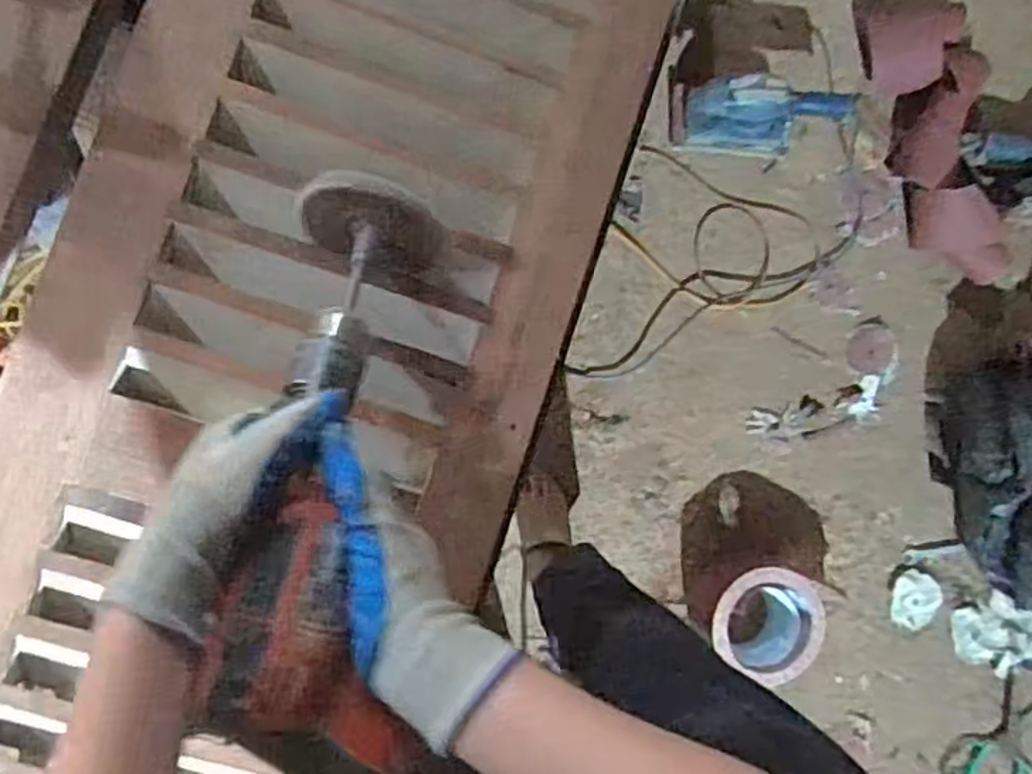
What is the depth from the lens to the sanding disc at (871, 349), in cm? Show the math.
Edges: (871, 323), (871, 374)
Physical span across the view ~ 8.3 cm
Apparent span = 374 - 323 = 51 px
Focal length ~ 820 px
Distance = focal length * physical span / apparent span = 820 * 8.3 / 51 = 133.5 cm
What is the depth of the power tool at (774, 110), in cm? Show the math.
Edges: (673, 97), (851, 117)
Physical span across the view ~ 27.5 cm
Apparent span = sqrt((851 - 673)**2 + (117 - 97)**2) = 179 px
Distance = focal length * physical span / apparent span = 820 * 27.5 / 179 = 126.0 cm
